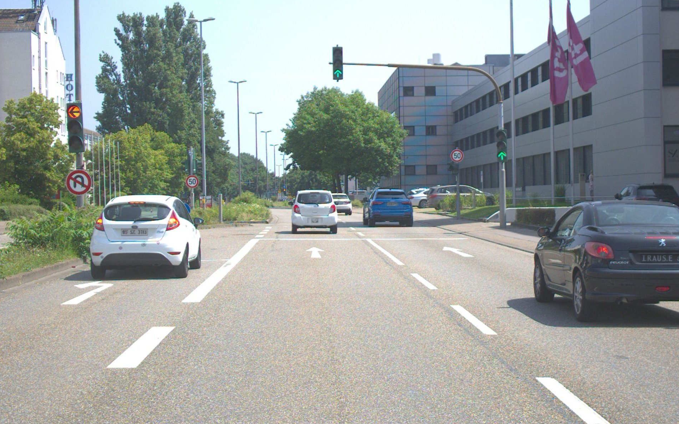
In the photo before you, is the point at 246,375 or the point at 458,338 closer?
the point at 246,375

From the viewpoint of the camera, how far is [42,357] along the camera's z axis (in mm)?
11114

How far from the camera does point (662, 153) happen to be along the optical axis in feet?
171

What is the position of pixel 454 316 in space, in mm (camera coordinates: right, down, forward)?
(1368, 1234, 14465)

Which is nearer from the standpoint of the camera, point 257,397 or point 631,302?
point 257,397

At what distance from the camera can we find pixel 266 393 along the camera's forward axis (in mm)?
9126

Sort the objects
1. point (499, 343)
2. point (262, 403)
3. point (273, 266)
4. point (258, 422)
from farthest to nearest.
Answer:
point (273, 266)
point (499, 343)
point (262, 403)
point (258, 422)

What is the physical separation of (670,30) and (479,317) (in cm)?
4086

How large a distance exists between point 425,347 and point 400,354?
1.99ft

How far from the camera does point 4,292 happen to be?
59.3 feet

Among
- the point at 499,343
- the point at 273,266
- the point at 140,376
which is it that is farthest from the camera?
the point at 273,266

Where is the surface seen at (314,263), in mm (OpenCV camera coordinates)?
(-520, 1041, 25025)

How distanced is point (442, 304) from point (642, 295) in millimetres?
3812

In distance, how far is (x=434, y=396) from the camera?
353 inches

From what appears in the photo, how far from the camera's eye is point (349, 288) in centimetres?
1852

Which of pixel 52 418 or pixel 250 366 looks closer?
pixel 52 418

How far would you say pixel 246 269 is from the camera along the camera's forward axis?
75.2 ft

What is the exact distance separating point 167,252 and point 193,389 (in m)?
11.7

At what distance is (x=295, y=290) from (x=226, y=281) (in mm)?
2060

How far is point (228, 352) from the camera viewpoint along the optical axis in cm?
1139

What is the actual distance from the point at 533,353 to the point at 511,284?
8.03 metres

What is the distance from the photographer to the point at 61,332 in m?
12.9

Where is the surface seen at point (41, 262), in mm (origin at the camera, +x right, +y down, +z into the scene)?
(-5324, 894, 21792)
